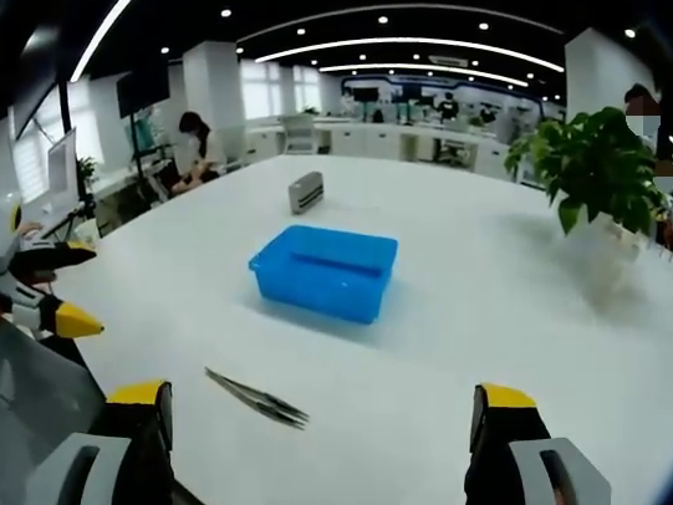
line length the tweezers at (258, 398) to the container at (324, 270):
213 mm
the spot at pixel (392, 437) z-depth:
180 mm
depth at the tweezers at (258, 398):
214 mm
the spot at pixel (286, 484) camera distance:
143 mm
range offset the spot at pixel (330, 147) behind the container at (324, 270):
2626 mm
distance from camera to the spot at pixel (473, 294):
334 mm
lens-to-spot at pixel (534, 311) distance:
292 mm
d(the spot at pixel (473, 294), the spot at pixel (330, 147)):
3001 mm
